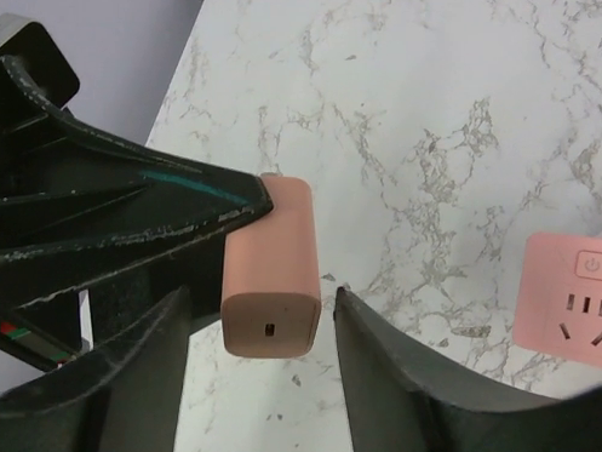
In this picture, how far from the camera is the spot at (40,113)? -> 158 millimetres
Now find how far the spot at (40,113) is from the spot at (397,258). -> 292 millimetres
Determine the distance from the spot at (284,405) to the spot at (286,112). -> 297 millimetres
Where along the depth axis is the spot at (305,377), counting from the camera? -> 396 millimetres
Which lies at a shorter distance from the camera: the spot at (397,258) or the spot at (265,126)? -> The spot at (397,258)
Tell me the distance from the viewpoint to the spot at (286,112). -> 512 millimetres
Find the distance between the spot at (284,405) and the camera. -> 397 millimetres
